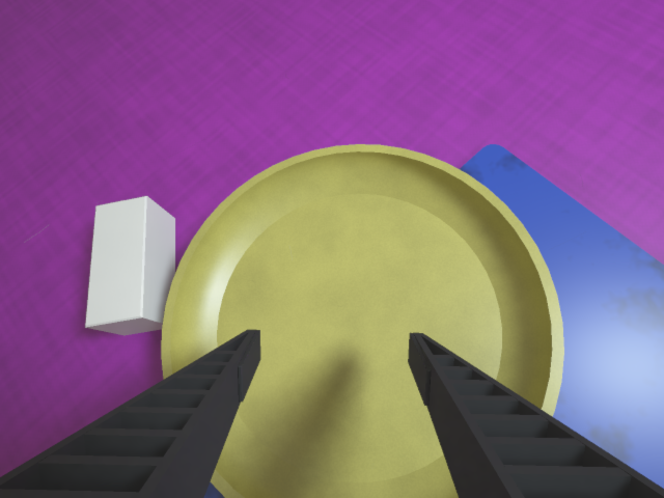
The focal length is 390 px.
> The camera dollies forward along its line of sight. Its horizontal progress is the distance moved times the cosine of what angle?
about 69°
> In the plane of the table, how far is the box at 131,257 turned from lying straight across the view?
about 82°
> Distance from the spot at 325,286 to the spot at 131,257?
about 0.105 meters
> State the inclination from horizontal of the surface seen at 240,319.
about 0°
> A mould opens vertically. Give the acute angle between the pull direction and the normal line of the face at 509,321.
about 33°
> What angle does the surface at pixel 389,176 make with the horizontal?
about 43°
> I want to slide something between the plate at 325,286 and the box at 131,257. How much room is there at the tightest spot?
about 0.009 meters
